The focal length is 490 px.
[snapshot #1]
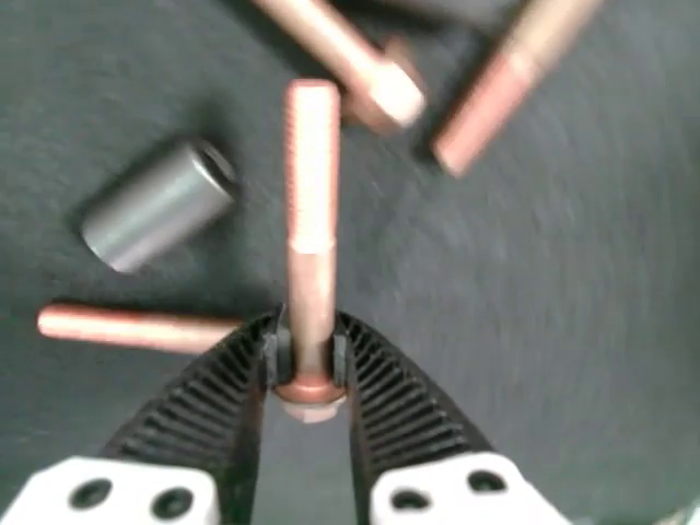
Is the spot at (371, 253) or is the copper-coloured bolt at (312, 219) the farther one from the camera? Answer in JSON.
{"result": "spot at (371, 253)"}
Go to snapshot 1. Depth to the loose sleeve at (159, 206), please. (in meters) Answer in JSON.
{"result_m": 0.111}
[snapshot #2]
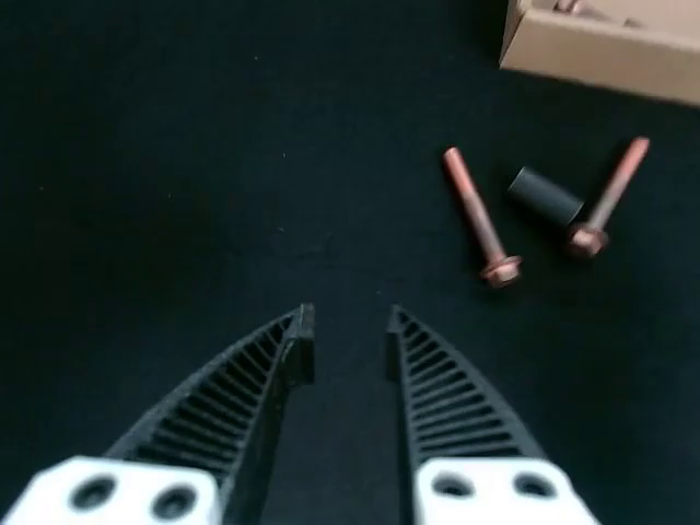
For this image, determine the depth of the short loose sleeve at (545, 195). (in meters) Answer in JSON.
{"result_m": 0.243}
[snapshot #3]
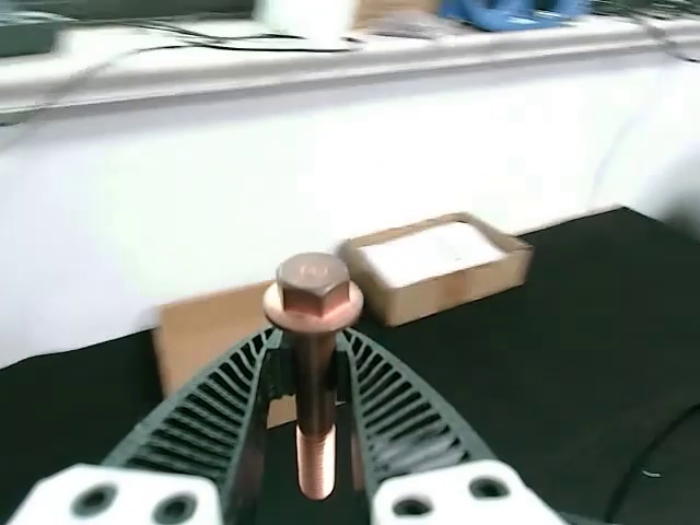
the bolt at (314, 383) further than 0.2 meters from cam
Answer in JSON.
{"result": false}
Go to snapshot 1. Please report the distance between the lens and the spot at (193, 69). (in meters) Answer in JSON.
{"result_m": 0.109}
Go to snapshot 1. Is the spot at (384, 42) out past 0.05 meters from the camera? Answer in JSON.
{"result": true}
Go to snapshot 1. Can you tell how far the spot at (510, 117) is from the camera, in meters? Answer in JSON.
{"result_m": 0.120}
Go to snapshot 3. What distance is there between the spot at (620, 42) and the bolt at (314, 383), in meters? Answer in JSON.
{"result_m": 0.692}
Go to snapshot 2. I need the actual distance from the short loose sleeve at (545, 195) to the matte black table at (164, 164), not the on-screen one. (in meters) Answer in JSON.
{"result_m": 0.199}
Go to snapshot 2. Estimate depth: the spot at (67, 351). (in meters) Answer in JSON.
{"result_m": 0.238}
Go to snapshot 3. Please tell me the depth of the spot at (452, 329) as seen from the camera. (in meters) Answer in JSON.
{"result_m": 0.567}
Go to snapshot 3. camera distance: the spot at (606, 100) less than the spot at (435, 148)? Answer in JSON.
{"result": false}
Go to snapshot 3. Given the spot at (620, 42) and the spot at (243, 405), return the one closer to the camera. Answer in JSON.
{"result": "spot at (243, 405)"}
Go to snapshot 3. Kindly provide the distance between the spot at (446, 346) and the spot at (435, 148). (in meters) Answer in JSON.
{"result_m": 0.246}
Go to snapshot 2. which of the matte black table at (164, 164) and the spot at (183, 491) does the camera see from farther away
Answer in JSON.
{"result": "matte black table at (164, 164)"}
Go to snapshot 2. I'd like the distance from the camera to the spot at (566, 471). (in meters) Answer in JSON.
{"result_m": 0.215}
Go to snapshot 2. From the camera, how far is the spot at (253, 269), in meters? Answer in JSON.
{"result_m": 0.248}
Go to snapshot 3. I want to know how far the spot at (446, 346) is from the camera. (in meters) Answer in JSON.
{"result_m": 0.544}
